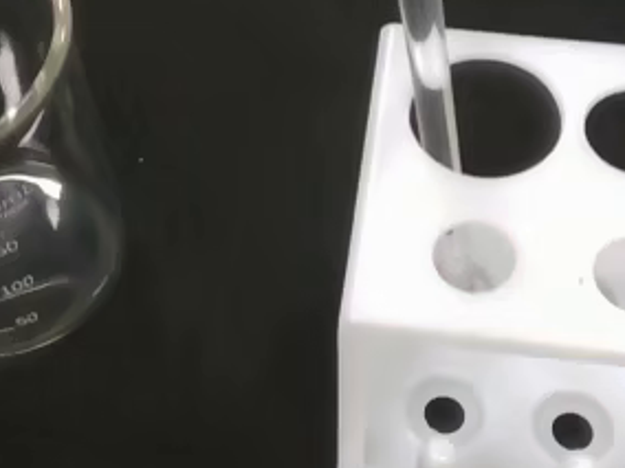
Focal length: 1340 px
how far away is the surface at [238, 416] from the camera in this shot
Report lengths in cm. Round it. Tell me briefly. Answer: The camera sees the surface at [238, 416] at a depth of 33cm.
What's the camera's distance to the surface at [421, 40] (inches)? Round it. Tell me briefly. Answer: The surface at [421, 40] lies at roughly 10in from the camera.
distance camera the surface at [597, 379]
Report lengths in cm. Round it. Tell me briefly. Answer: The z-distance from the camera to the surface at [597, 379] is 33cm.
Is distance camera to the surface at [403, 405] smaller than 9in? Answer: No.
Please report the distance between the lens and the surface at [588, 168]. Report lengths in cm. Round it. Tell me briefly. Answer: Seen from the camera, the surface at [588, 168] lies at a depth of 26cm.
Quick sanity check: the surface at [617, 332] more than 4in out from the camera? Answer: Yes.
